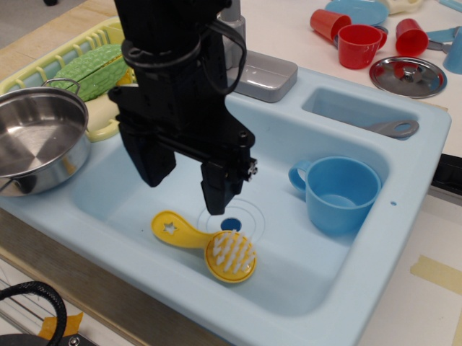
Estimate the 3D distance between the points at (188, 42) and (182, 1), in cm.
2.7
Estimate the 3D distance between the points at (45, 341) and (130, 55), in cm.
17.9
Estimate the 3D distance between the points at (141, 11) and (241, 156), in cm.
8.8
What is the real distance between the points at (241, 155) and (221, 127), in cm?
1.9
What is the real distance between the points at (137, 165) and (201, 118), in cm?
6.9
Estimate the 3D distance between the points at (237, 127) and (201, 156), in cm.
3.3
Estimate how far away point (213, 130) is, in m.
0.24
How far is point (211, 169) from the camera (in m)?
0.24
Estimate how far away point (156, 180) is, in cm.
30.1
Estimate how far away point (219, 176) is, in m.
0.24
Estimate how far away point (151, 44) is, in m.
0.21
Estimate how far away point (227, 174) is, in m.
0.25
